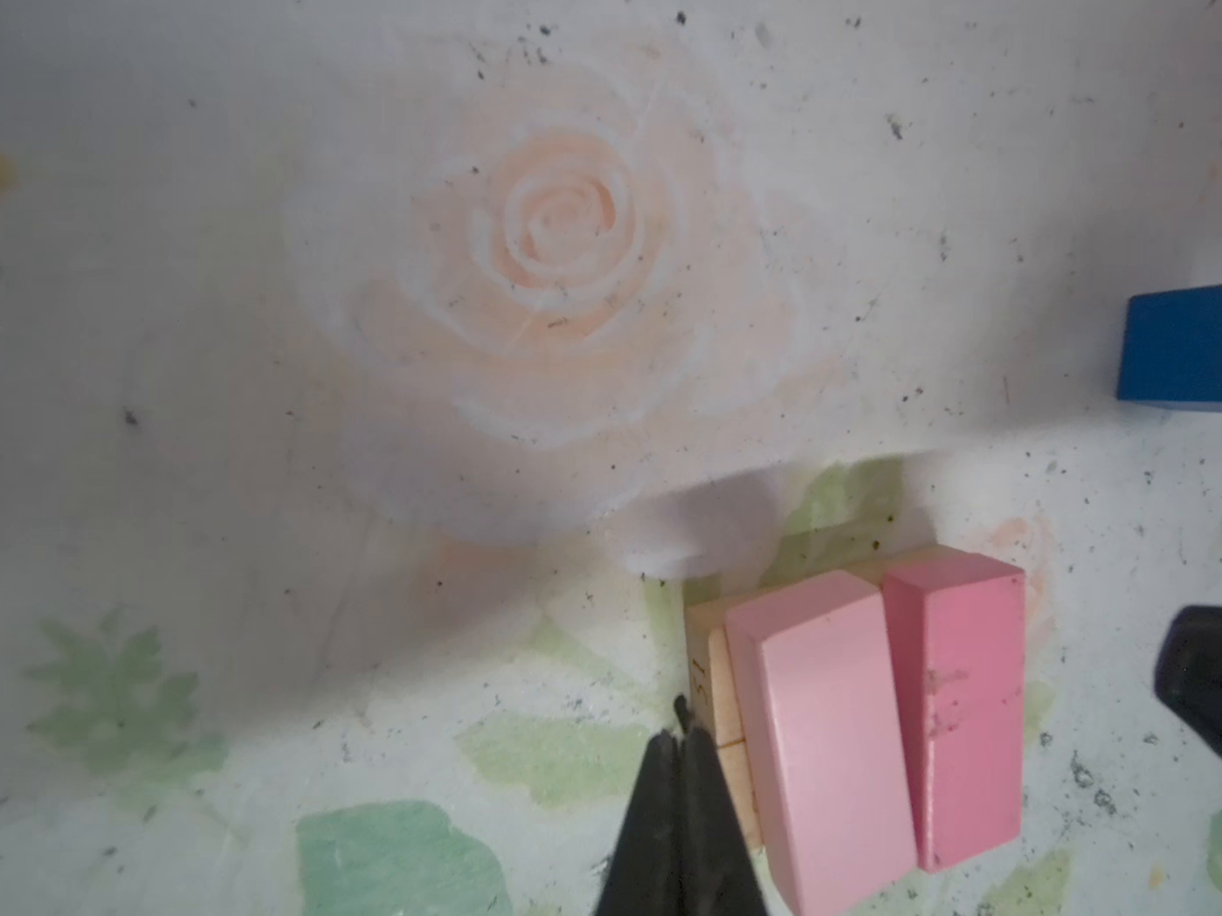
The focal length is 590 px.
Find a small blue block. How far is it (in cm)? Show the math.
Position in the image: (1208, 347)
Edge pixels: (1208, 410), (1217, 285)
Apparent span = √((1217 − 1208)² + (410 − 285)²) = 125 px
Real span ≈ 3.2 cm
Distance from the camera = focal length × real span / apparent span = 590 × 3.2 / 125 = 15.1 cm
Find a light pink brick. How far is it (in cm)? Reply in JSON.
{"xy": [818, 739], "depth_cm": 11.5}
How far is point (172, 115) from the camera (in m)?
0.097
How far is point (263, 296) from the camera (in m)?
0.103
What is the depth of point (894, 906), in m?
0.165
